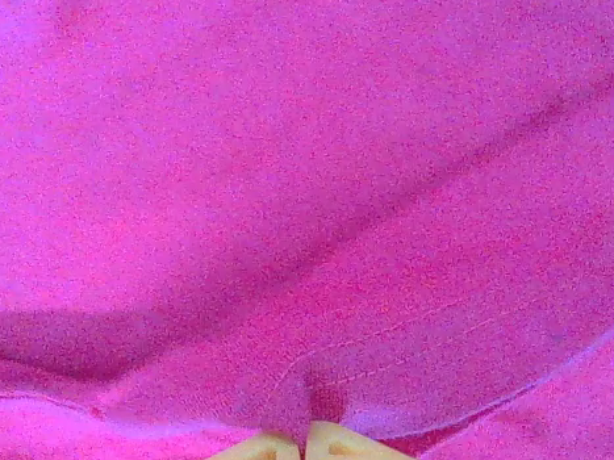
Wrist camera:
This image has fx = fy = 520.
Q1. What is the true 3D distance from the point at (279, 115) to the point at (272, 47) (meters)?
A1. Around 0.015 metres

Q2. From the point at (230, 86), how far is the point at (242, 47) (meters)?
A2. Around 0.009 metres

Q3. Could you estimate how far the point at (230, 86) is from the camera (meters)?
A3. Around 0.122 metres

Q4. Guess how far the point at (279, 115) is from the lens. I need it in meters.
A4. Around 0.122 metres

Q5. What is the depth value of the point at (242, 47) (meters)?
A5. Around 0.120 metres

Q6. Camera-to-point at (272, 47) range (meters)?
A6. Around 0.120 metres

